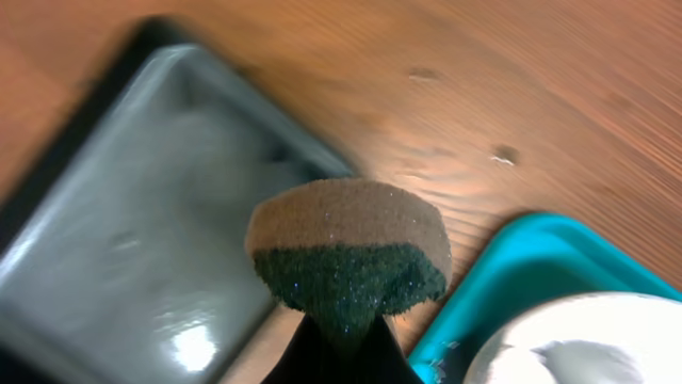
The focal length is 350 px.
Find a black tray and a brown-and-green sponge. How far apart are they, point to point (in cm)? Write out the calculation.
Black tray: at (139, 213), depth ~ 25.4 cm
Brown-and-green sponge: at (350, 240), depth ~ 7.4 cm
Offset across the image ~ 15.1 cm
Depth offset = 25.4 - 7.4 = 18.0 cm
Total distance = sqrt(offset across the image**2 + depth offset**2) = sqrt(15.1**2 + 18.0**2) = 23.5 cm
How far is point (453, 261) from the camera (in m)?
0.272
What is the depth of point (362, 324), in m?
0.073
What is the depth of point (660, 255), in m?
0.278
